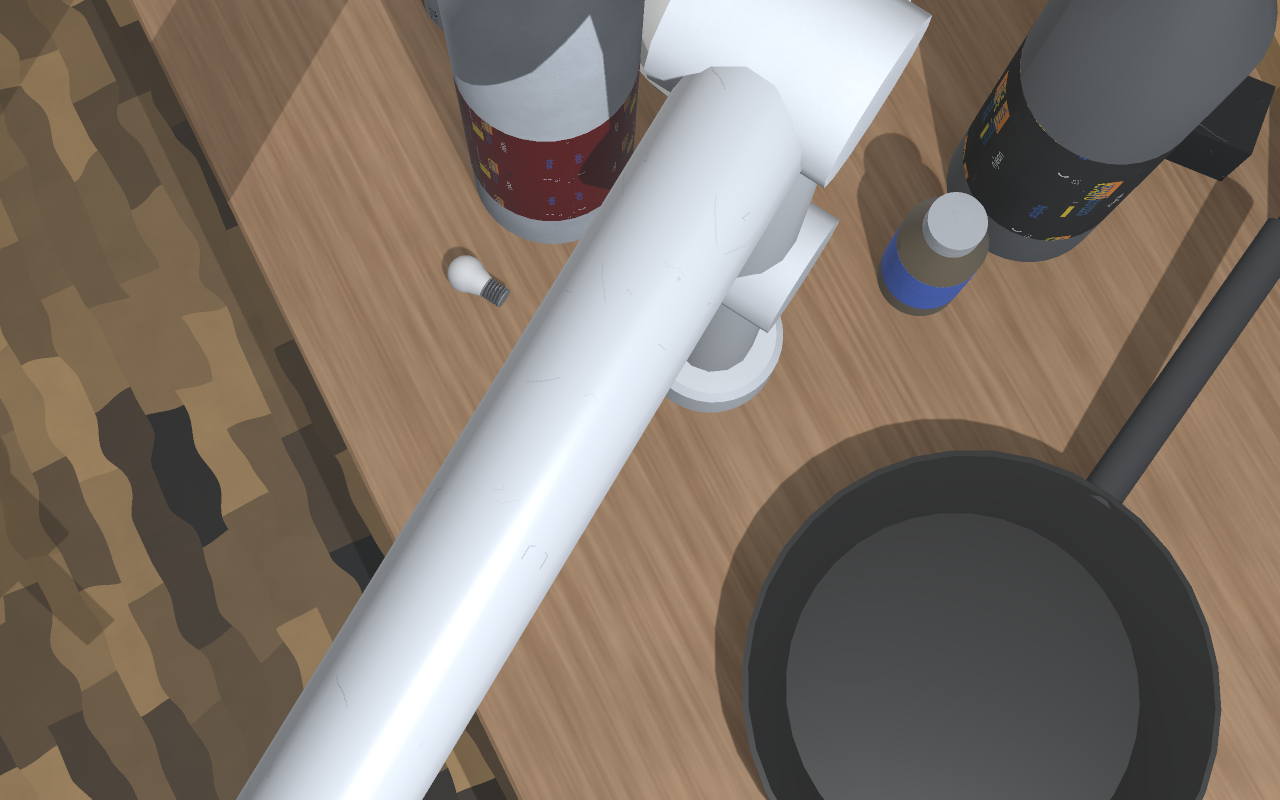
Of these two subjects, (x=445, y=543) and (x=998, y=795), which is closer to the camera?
(x=445, y=543)

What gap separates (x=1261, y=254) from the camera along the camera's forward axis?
0.812 m

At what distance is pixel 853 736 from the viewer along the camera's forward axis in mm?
821

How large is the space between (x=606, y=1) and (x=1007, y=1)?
0.364m

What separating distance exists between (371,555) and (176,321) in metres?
0.313

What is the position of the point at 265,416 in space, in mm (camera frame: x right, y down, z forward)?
(-375, 17, 1586)

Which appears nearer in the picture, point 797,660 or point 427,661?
point 427,661

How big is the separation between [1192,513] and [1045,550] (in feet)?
0.279

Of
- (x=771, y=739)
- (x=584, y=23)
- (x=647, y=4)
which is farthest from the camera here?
(x=647, y=4)

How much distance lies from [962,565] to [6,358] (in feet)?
3.637

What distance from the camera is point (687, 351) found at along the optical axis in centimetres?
44.4

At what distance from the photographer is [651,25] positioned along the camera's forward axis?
88.6cm

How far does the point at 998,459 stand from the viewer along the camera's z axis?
2.667 feet

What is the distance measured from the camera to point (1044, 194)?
0.783 metres

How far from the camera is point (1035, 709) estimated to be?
0.827m

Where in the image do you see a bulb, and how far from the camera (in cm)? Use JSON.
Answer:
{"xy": [475, 280], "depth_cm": 85.1}

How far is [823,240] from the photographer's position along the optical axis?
64.8cm

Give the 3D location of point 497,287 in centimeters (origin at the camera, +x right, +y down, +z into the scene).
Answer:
(-7.7, -6.1, 85.3)
